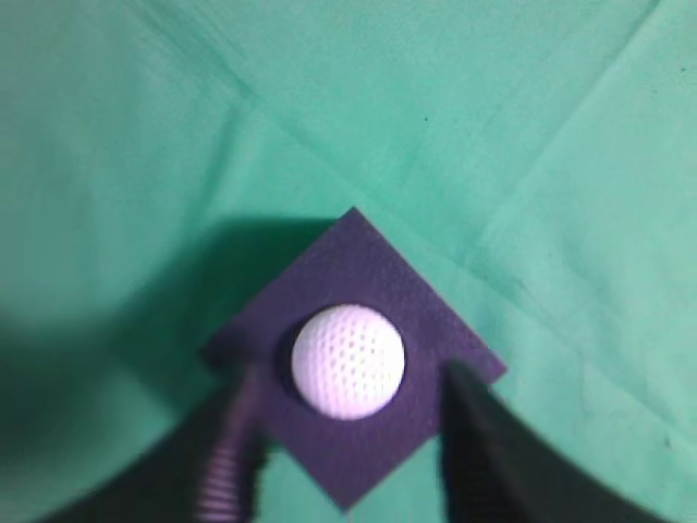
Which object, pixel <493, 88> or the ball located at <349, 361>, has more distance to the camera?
pixel <493, 88>

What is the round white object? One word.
Ball

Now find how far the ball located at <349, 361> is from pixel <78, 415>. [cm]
roughly 18.5 cm

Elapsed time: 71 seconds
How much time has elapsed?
71 seconds have elapsed.

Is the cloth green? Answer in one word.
Yes

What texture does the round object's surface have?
Its surface is covered in small dimples.

